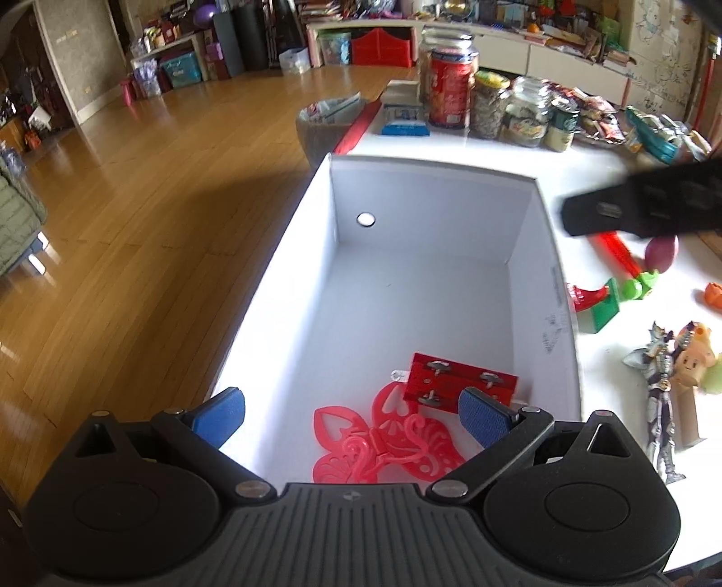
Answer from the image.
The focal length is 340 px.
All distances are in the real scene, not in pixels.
For the log: distance between point (321, 102) and point (247, 243)? 0.434m
please estimate depth for point (321, 102) 0.774m
Which sits closer to the camera, point (121, 120) or point (247, 243), in this frame? point (247, 243)
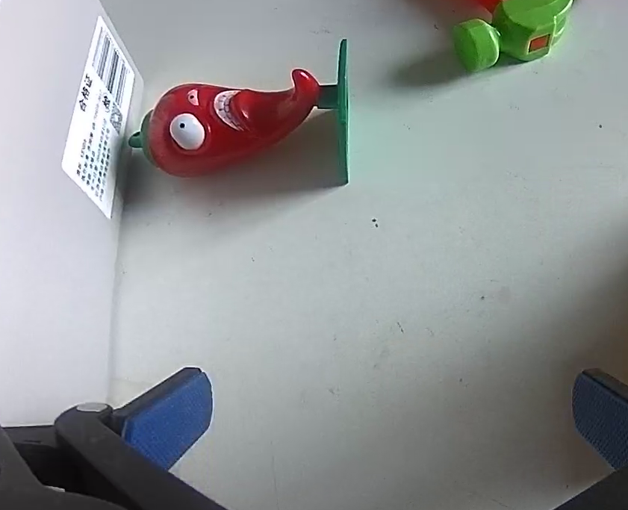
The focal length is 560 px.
For the log: distance between point (54, 362) and point (497, 480)? 0.164m
please estimate depth for point (417, 285) 0.216m
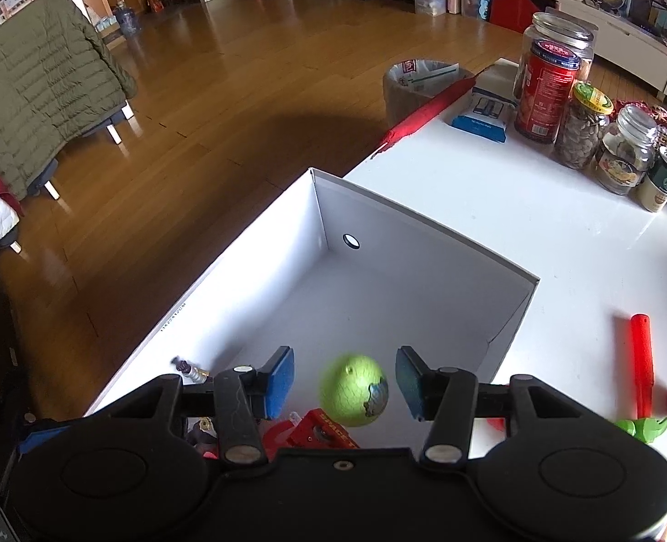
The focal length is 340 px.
For the log: distance between point (255, 337) and point (523, 410)? 0.288m
please estimate depth for point (463, 269) 0.240m
